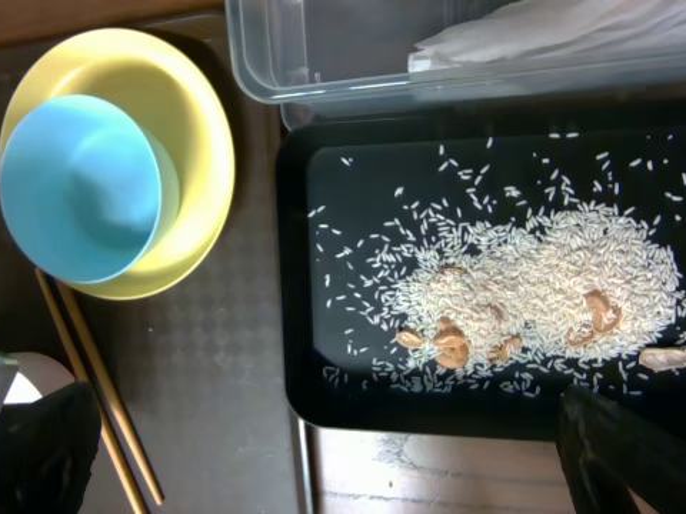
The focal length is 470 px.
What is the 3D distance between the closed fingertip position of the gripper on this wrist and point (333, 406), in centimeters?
23.1

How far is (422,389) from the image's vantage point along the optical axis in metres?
0.317

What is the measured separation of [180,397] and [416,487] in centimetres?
18.5

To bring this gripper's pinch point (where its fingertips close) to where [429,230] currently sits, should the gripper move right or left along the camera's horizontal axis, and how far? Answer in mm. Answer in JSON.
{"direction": "right", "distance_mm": 60}

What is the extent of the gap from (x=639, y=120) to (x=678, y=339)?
0.132 m

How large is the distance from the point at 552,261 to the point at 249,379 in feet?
0.721

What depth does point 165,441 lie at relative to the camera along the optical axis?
13.91 inches

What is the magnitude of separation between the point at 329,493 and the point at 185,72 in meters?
0.313

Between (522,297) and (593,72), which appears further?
(522,297)

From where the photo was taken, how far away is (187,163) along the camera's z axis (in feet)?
1.055

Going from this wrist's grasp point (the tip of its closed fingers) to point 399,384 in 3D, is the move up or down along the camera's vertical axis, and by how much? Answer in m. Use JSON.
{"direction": "down", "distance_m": 0.053}

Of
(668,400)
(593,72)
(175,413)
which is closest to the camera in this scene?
(593,72)

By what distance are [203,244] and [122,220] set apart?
2.72 inches

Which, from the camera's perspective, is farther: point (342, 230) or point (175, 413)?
point (175, 413)

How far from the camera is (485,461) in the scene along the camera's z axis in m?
0.319

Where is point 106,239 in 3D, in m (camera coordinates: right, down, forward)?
(-0.175, -0.013, 0.334)

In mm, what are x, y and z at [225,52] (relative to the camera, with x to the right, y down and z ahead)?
(-81, -140, 311)

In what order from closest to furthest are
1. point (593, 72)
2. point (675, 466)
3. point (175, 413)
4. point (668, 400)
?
point (675, 466), point (593, 72), point (668, 400), point (175, 413)

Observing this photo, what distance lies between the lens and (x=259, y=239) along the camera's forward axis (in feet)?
1.059

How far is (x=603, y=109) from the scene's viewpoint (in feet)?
0.877

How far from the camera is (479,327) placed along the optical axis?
29.9cm

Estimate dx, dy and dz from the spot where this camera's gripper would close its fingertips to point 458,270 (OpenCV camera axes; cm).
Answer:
(7.8, -2.6, 20.6)

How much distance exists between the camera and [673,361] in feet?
0.943

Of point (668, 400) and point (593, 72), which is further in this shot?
point (668, 400)

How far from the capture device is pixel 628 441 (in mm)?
77

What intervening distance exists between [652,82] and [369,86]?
0.159m

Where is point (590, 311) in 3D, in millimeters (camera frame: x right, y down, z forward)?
(152, 34, 290)
